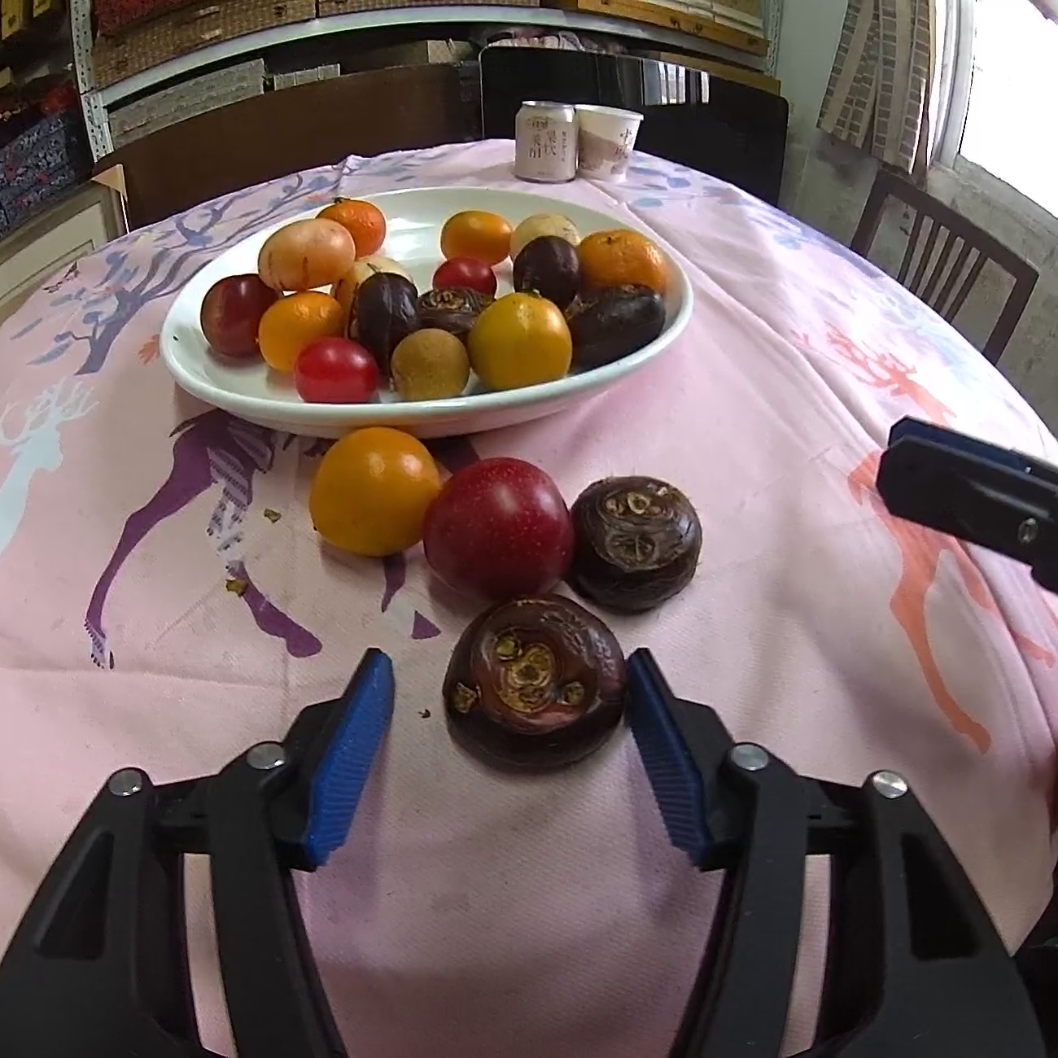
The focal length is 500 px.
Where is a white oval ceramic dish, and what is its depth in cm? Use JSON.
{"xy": [433, 412], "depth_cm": 13.7}
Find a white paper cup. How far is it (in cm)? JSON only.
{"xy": [609, 141], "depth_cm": 38.8}
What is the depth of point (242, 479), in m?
0.167
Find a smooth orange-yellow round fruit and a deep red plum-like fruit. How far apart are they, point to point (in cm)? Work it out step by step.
Smooth orange-yellow round fruit: pixel (373, 491), depth ≈ 12.8 cm
Deep red plum-like fruit: pixel (500, 527), depth ≈ 11.9 cm
Difference across the image ≈ 3.5 cm
Depth difference = 12.8 − 11.9 = 0.9 cm
Total distance = √(difference across the image² + depth difference²) = √(3.5² + 0.9²) = 3.6 cm
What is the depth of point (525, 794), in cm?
10.7
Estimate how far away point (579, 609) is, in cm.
11.6
